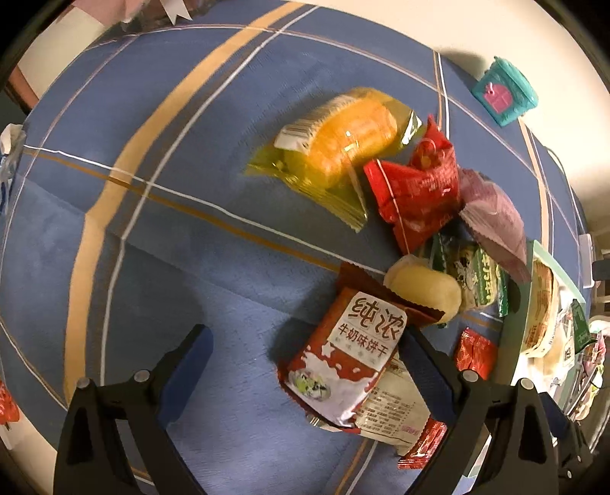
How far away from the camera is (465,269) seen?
12.8cm

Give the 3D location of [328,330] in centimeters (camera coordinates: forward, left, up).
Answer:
(11.3, -1.2, -3.5)

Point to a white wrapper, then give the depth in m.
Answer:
(388,411), 0.109 m

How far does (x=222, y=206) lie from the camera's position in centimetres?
13.0

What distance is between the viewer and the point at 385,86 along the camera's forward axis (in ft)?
0.539

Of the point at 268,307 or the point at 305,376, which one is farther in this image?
the point at 268,307

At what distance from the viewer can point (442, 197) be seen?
0.364 feet

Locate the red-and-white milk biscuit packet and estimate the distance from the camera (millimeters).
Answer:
(343, 358), 102 millimeters

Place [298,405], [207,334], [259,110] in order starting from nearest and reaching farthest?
[207,334], [298,405], [259,110]

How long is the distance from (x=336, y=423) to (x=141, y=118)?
246mm

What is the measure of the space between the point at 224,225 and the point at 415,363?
12.2 cm

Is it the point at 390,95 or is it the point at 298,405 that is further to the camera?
the point at 390,95

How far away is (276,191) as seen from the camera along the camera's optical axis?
0.136 metres

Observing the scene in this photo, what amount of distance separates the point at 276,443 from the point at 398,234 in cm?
15.2

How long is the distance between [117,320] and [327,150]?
15.8 centimetres

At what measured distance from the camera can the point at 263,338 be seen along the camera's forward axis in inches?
4.86

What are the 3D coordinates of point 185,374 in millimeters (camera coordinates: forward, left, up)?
(75, 46, -44)

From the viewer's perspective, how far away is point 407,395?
11.2 centimetres

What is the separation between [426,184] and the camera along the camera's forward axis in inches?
4.17
